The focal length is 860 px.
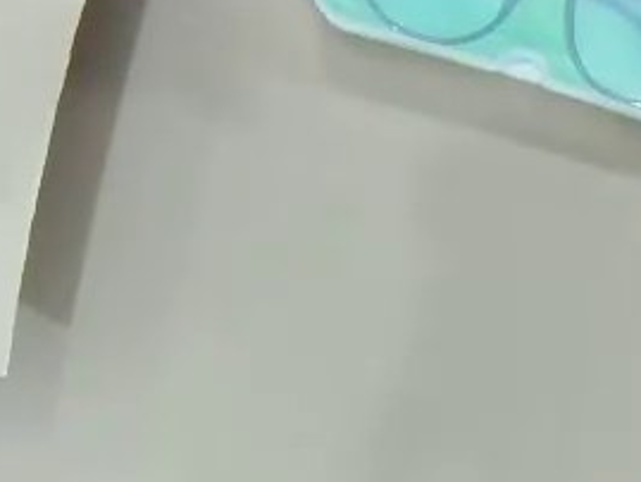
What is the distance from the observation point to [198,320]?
320mm

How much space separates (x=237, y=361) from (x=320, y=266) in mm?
47

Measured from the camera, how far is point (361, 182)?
12.41 inches

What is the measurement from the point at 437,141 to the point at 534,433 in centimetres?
11.7

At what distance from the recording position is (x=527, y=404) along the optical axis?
0.317 meters

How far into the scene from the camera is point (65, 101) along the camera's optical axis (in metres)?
0.318

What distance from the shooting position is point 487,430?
318 mm

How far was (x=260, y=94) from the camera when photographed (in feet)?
1.032

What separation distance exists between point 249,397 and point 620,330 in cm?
14.4

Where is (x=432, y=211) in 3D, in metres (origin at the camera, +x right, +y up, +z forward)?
(0.041, 0.011, 0.315)

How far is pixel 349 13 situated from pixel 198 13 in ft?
0.194

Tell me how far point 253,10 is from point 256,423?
0.506 ft

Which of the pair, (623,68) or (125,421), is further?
(125,421)

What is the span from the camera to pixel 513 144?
0.312 meters

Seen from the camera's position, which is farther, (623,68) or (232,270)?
(232,270)

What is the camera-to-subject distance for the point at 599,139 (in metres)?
0.311

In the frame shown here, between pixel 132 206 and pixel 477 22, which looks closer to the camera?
pixel 477 22

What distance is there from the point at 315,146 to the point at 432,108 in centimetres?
4.5

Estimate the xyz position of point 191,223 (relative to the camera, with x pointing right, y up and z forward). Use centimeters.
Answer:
(-4.8, 0.7, 31.8)

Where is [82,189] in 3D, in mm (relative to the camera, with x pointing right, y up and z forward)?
(-90, 21, 319)

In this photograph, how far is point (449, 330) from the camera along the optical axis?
0.317 m
